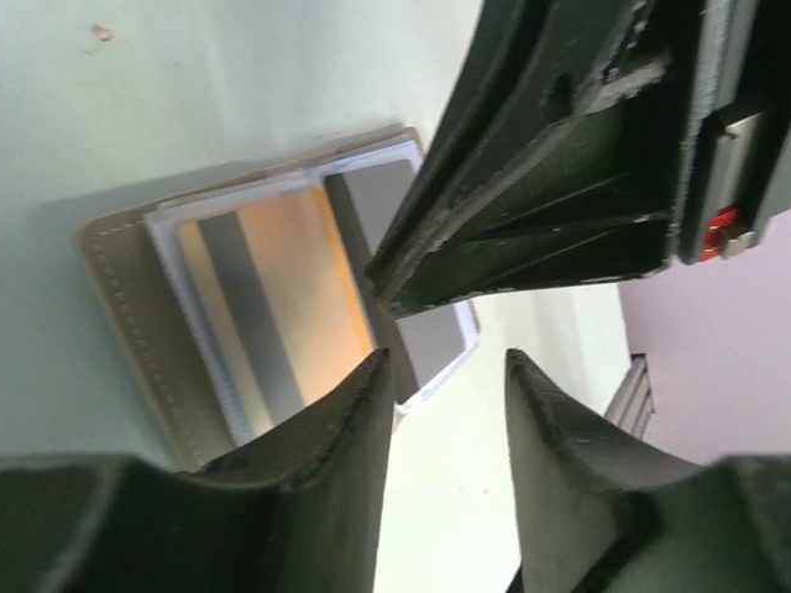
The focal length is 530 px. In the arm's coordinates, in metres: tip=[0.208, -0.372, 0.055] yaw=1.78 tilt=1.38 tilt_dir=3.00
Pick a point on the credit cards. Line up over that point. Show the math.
Credit cards: at (273, 297)
Spot straight below the gripper: (313, 374)
Gap right in the image: about -0.029 m
Gap up in the image: about 0.017 m
Image right, in the arm's axes = (cos(yaw), sin(yaw)) = (cos(1.78), sin(1.78)) = (-0.208, 0.978)
Image up, in the arm's axes = (-sin(yaw), cos(yaw)) = (-0.978, -0.208)
Move = gap right * image right + gap up * image up = -0.029 * (-0.208, 0.978) + 0.017 * (-0.978, -0.208) = (-0.011, -0.032) m
New position = tip + move = (0.208, -0.372) + (-0.011, -0.032) = (0.197, -0.404) m
Distance to move = sqrt((-0.011)^2 + (-0.032)^2) = 0.034 m
Already lined up (within 0.02 m)? 0.034 >= 0.02, so no
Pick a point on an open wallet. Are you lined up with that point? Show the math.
Open wallet: at (131, 308)
Spot straight below the gripper: (313, 374)
Gap right in the image: about -0.065 m
Gap up in the image: about 0.006 m
Image right, in the arm's axes = (cos(yaw), sin(yaw)) = (cos(1.78), sin(1.78)) = (-0.208, 0.978)
Image up, in the arm's axes = (-sin(yaw), cos(yaw)) = (-0.978, -0.208)
Move = gap right * image right + gap up * image up = -0.065 * (-0.208, 0.978) + 0.006 * (-0.978, -0.208) = (0.008, -0.065) m
New position = tip + move = (0.208, -0.372) + (0.008, -0.065) = (0.216, -0.437) m
Distance to move = sqrt(0.008^2 + (-0.065)^2) = 0.065 m
Lined up (within 0.02 m)? 0.065 >= 0.02, so no
